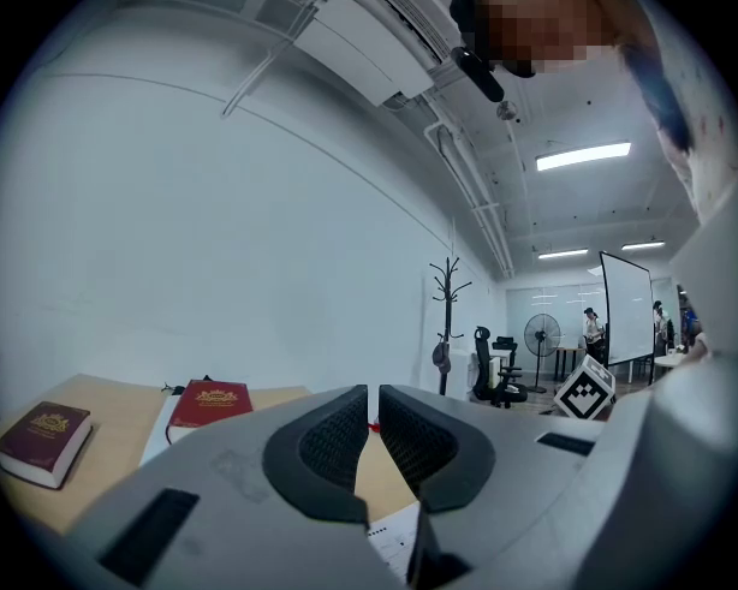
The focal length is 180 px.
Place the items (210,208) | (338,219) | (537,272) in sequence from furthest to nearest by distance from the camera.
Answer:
(537,272) → (338,219) → (210,208)

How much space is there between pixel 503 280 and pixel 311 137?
18.904 feet

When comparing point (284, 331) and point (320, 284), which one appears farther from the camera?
point (320, 284)

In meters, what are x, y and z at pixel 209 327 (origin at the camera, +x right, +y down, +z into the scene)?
(-0.601, 0.121, 0.550)

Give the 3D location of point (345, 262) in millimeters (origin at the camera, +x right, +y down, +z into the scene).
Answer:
(-134, -187, 1025)

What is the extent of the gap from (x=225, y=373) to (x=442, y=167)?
123.53 inches

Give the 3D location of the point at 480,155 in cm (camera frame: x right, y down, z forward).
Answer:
(158.7, -200.5, 198.5)

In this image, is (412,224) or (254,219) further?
(412,224)

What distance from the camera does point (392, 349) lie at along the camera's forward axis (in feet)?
4.148

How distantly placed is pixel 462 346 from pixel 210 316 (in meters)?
2.671

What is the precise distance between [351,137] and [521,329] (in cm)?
570.8

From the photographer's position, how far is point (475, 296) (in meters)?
2.890

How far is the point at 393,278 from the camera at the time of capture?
132.3 cm

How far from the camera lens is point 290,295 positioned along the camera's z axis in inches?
31.13

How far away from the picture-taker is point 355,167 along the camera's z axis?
1.124 metres

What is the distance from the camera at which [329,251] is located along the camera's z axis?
956 millimetres

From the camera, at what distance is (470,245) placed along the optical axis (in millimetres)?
2915

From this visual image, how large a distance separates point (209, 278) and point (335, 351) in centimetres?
68.2

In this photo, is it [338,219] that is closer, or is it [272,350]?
[272,350]

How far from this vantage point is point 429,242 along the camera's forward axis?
1796 millimetres

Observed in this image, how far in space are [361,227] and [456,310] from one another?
5.551 feet

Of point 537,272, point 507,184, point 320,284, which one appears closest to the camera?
point 320,284

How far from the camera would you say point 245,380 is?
620 millimetres
